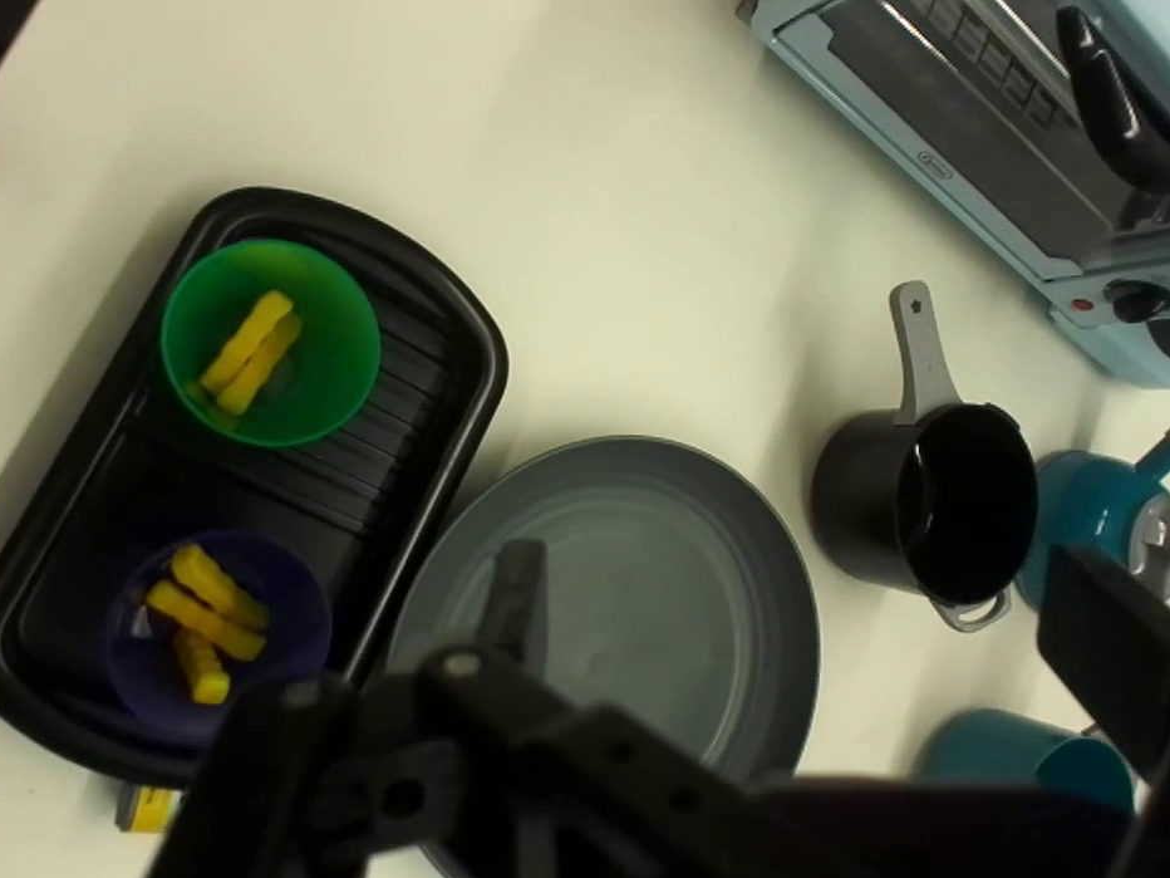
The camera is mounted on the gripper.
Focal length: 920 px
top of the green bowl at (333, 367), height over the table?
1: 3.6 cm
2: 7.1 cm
2: 7.1 cm
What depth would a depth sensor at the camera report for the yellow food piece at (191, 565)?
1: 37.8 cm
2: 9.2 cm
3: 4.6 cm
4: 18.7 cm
1: 37.8 cm
